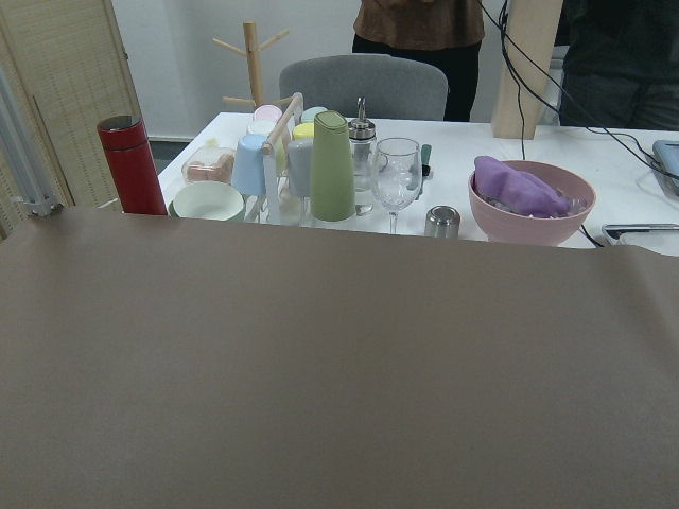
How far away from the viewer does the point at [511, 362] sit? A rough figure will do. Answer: approximately 50 cm
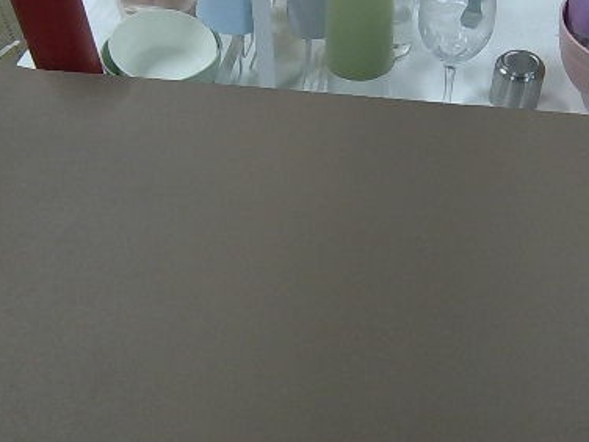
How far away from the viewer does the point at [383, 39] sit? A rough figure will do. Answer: approximately 70 cm
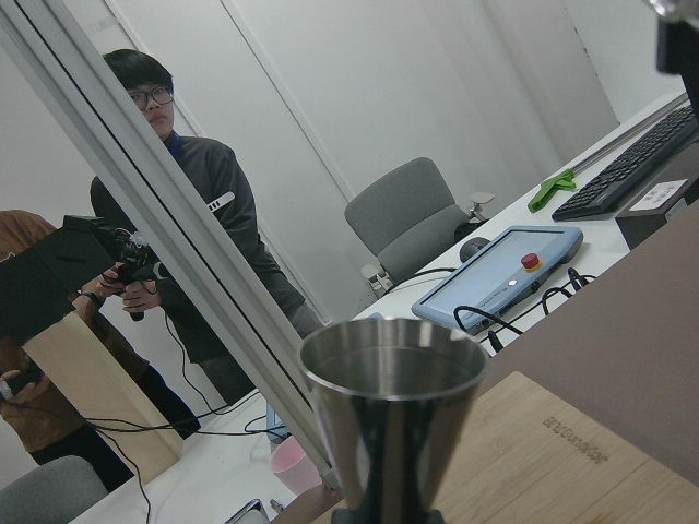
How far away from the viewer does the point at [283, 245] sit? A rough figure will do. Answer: approximately 243 cm
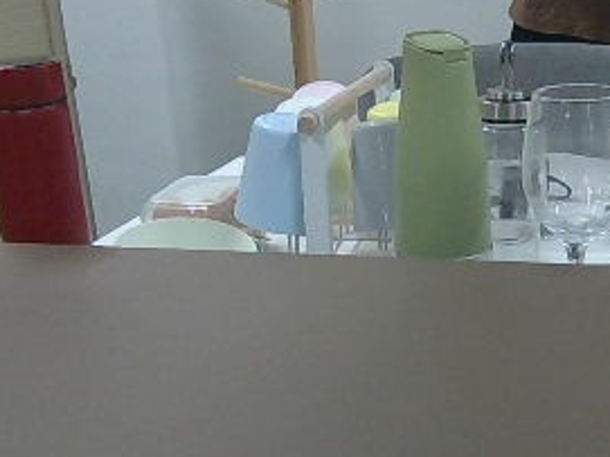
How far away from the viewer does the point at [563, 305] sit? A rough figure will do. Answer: approximately 58 cm
